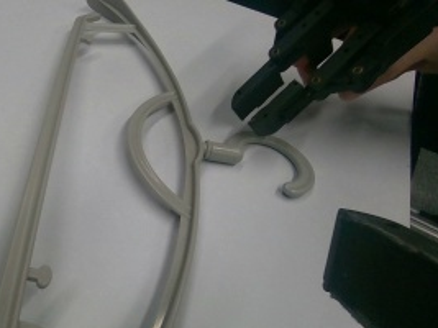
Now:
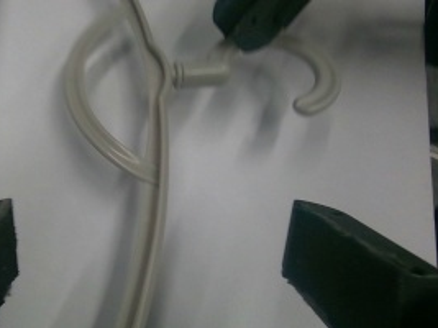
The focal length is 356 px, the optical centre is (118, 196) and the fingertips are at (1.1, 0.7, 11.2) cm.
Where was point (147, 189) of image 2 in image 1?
[185, 222]
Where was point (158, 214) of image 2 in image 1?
[191, 240]
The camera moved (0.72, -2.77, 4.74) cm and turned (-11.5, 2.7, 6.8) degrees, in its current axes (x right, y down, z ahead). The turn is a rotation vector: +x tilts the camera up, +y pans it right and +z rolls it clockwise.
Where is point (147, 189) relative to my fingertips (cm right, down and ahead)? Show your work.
In image 1: (185, 222)
Lens distortion: small
With the camera's turn undone = (185, 222) rotated by (11.5, -2.7, -6.8) degrees = (167, 143)
Shift in y = 143 - 189 = -46 px
Pixels from centre = 143 - 196 = -53 px
Depth = (focal length × move down - pixels from centre × move ahead) / shift = (356 × (-2.77) - (-53) × 4.74) / (-46) = (-986.12 - (-251.22)) / (-46) = -734.9 / (-46) = 16.0 cm
Right of the camera = (x - centre x) × depth / focal length = (147 - 118) × 16.0 / 356 = 1.3 cm
Down from the camera = (y - centre y) × depth / focal length = (189 - 196) × 16.0 / 356 = -0.3 cm
From the fingertips = (right, down, depth) - fingertips = (1.3, -0.3, 16.0) - (1.1, 0.7, 11.2) = (0.2, -1.0, 4.8) cm
Between the fingers? no
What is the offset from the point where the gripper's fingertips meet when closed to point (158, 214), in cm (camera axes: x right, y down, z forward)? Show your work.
In image 1: (191, 240)
Lens distortion: small
With the camera's turn undone = (191, 240) rotated by (11.5, -2.7, -6.8) degrees = (174, 160)
Shift in y = 160 - 214 = -54 px
Pixels from centre = 160 - 196 = -36 px
Depth = (focal length × move down - pixels from centre × move ahead) / shift = (356 × (-2.77) - (-36) × 4.74) / (-54) = (-986.12 - (-170.64)) / (-54) = -815.48 / (-54) = 15.1 cm
Right of the camera = (x - centre x) × depth / focal length = (158 - 118) × 15.1 / 356 = 1.7 cm
Down from the camera = (y - centre y) × depth / focal length = (214 - 196) × 15.1 / 356 = 0.8 cm
From the fingertips = (right, down, depth) - fingertips = (1.7, 0.8, 15.1) - (1.1, 0.7, 11.2) = (0.6, 0.1, 3.9) cm
Between the fingers? no
